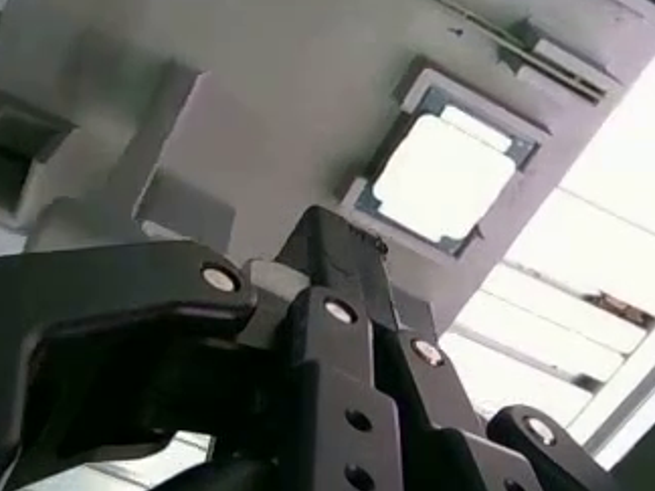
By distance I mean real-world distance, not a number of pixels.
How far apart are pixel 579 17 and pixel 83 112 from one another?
0.186 meters

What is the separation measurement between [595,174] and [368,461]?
10.54 inches

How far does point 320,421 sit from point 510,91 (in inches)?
9.40

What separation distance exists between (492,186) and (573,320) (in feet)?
0.303

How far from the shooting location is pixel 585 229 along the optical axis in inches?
13.43

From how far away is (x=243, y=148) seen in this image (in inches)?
12.41

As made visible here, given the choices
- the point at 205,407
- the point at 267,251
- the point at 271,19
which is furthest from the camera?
the point at 267,251

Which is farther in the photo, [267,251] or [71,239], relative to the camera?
[267,251]

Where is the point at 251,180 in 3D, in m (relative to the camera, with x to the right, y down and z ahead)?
(-0.031, -0.026, 0.322)

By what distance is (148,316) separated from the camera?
0.100 metres

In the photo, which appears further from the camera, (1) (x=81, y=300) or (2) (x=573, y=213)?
(2) (x=573, y=213)

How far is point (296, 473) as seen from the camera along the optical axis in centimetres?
8.1

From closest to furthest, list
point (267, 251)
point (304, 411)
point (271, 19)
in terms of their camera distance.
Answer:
point (304, 411), point (271, 19), point (267, 251)

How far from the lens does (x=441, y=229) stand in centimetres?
31.7

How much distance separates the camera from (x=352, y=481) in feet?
0.283

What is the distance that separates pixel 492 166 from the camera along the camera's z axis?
304 millimetres

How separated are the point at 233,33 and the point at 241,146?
0.043 meters

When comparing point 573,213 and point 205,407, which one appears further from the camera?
point 573,213

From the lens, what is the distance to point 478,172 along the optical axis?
305 millimetres

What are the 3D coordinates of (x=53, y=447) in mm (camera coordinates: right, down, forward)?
(-35, 26, 99)

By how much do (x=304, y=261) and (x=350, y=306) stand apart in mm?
27

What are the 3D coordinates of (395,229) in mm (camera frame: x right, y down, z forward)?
(26, -6, 319)

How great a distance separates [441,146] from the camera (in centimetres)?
30.0
